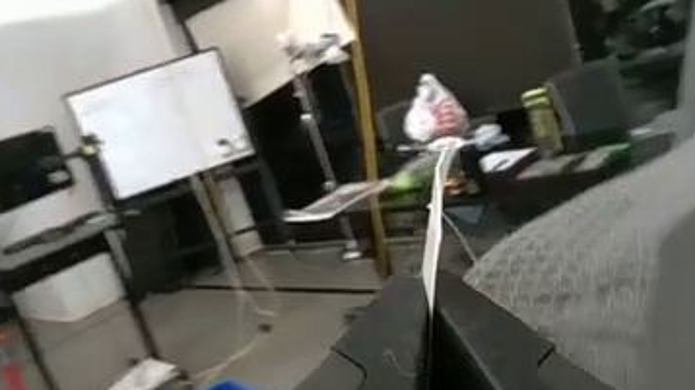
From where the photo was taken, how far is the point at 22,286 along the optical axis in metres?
2.845

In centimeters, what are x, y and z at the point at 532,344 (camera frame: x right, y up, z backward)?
(2.2, -1.8, -7.5)

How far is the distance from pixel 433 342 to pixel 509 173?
7.084ft

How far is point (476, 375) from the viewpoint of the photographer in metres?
0.073

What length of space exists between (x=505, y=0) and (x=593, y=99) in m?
1.053

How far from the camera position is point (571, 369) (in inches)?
2.69

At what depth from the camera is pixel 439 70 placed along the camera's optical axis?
3.795 m

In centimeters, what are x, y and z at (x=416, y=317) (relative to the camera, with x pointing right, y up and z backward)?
(0.9, -1.6, -8.5)

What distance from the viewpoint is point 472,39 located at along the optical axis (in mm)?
3622

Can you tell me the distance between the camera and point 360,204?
2.739 meters

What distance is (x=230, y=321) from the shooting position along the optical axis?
4.106 m

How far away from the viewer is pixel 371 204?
271.2 centimetres

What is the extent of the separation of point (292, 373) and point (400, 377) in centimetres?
319.6

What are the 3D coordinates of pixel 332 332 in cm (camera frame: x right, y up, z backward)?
(-7.8, -75.8, -346.2)

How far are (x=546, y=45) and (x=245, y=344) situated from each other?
2.396 meters

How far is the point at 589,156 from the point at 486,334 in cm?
214.6

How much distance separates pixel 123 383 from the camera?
332.4 cm
